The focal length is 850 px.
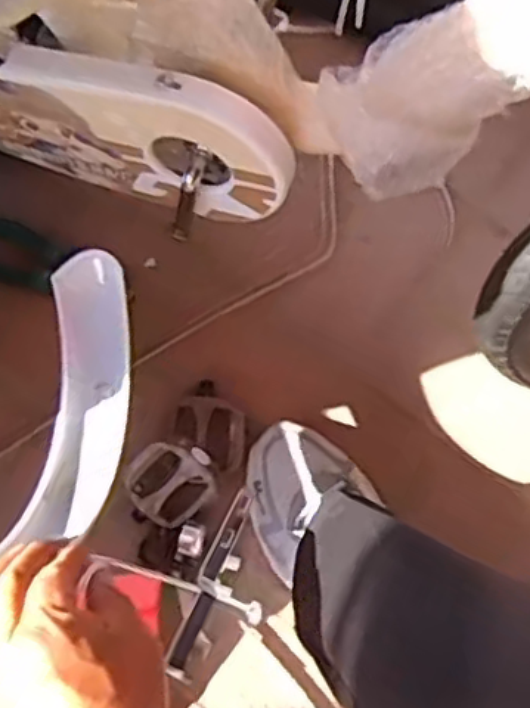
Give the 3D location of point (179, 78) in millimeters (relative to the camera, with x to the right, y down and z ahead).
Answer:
(-55, -176, 567)

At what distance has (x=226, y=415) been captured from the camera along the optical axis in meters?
0.736

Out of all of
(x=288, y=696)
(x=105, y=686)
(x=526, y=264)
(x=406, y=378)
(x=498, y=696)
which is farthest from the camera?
(x=406, y=378)

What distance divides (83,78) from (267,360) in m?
0.294

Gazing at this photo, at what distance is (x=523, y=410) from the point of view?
75.9cm

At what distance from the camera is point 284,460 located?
2.309ft

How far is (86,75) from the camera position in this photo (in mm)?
578

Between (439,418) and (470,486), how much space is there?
66mm

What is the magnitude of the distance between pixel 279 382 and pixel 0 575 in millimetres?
363

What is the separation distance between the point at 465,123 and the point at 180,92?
183mm

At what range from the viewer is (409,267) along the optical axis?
0.787 m

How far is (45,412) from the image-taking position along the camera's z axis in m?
0.771

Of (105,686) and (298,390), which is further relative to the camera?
(298,390)

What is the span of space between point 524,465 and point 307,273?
0.258 meters

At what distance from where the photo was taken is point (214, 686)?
0.697 m

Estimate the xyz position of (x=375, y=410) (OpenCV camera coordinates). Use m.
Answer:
(0.100, 0.052, 0.758)

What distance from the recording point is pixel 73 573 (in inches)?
17.98

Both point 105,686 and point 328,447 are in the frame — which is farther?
point 328,447

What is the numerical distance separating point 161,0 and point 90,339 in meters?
0.231

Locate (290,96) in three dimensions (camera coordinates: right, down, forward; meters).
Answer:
(0.017, -0.173, 0.590)

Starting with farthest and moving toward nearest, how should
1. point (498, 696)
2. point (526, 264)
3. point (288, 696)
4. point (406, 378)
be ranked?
point (406, 378)
point (288, 696)
point (526, 264)
point (498, 696)

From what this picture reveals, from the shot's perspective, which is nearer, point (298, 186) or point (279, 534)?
point (279, 534)

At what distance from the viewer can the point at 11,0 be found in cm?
58.2
